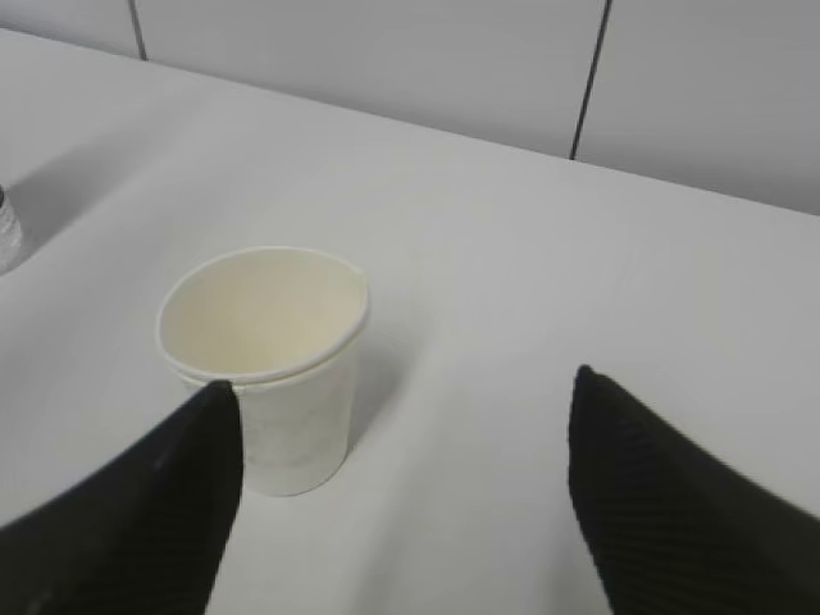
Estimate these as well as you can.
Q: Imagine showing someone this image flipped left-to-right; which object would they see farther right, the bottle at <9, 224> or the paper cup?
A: the bottle
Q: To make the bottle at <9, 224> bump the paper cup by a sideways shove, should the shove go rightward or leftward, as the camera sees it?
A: rightward
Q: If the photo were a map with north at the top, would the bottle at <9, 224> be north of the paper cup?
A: yes
